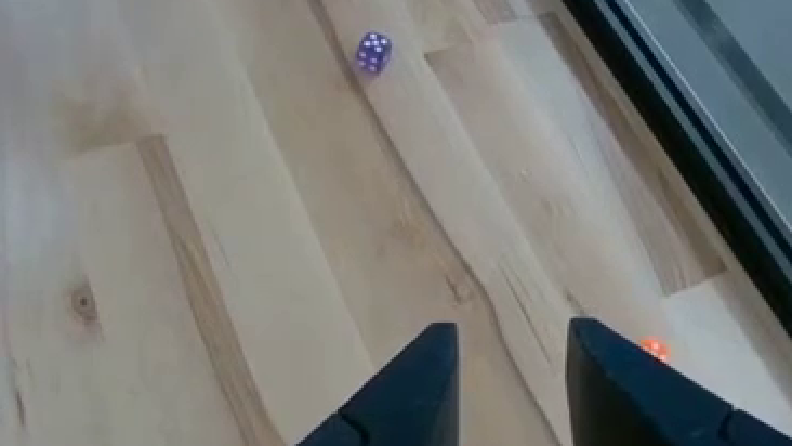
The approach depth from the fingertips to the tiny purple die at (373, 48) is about 0.252 m.
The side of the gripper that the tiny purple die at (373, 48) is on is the left.
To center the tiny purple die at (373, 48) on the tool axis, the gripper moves 0.052 m to the left and 0.024 m up.
